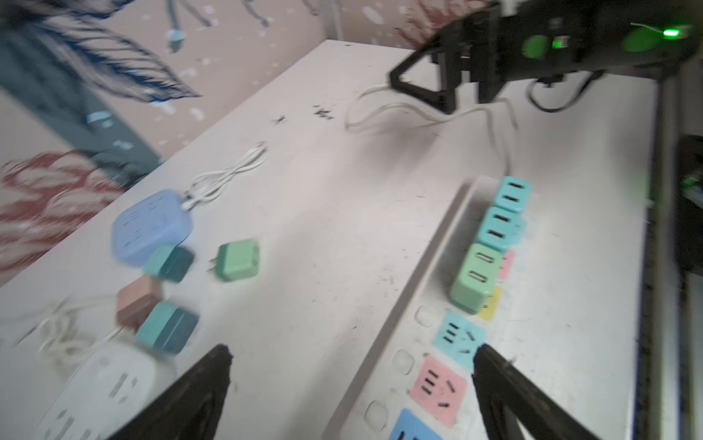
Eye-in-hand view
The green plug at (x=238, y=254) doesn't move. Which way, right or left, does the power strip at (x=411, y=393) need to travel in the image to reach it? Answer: left
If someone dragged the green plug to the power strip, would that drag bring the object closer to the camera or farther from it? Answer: closer
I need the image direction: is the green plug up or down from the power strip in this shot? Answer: up
